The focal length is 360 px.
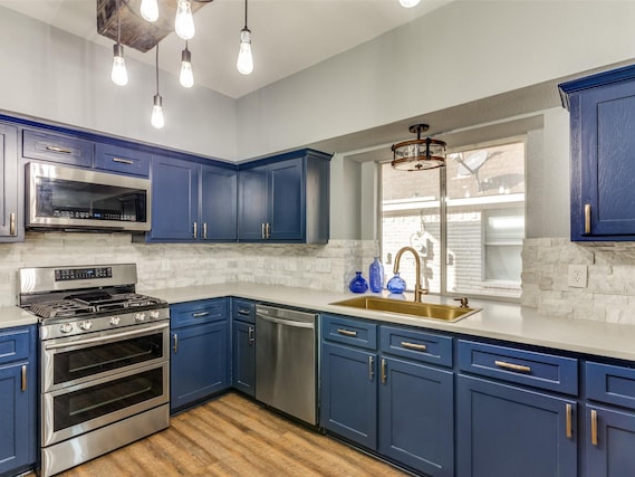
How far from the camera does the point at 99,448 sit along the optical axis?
2212 mm

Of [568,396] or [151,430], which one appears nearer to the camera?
[568,396]

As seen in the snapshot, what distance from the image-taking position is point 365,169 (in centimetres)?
342

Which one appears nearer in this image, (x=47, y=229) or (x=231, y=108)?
(x=47, y=229)

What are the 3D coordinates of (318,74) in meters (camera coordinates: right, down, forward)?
(0.00, -1.33, 2.92)

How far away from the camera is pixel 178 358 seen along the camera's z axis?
2740mm

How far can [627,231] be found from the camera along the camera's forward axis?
1716 mm

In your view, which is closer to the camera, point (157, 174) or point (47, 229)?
point (47, 229)

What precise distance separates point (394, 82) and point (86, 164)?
2.26 m

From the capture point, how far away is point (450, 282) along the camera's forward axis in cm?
302

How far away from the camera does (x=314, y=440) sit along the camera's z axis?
247 cm

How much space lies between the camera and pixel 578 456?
5.30 ft

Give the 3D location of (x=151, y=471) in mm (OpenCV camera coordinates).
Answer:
(-988, 1383, 2088)

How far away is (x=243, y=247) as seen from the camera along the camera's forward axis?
398 cm

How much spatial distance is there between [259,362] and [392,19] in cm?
266

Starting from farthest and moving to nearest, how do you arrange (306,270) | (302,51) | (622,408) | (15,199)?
1. (306,270)
2. (302,51)
3. (15,199)
4. (622,408)

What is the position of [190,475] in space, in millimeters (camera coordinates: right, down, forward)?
(-749, 1387, 2075)

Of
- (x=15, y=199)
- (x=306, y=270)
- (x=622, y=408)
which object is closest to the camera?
(x=622, y=408)

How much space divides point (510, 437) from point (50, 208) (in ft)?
9.82

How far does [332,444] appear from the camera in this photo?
2.44 metres

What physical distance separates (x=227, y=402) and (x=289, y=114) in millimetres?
2533

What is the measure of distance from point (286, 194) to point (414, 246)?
123 centimetres

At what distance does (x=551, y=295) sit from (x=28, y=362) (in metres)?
3.07
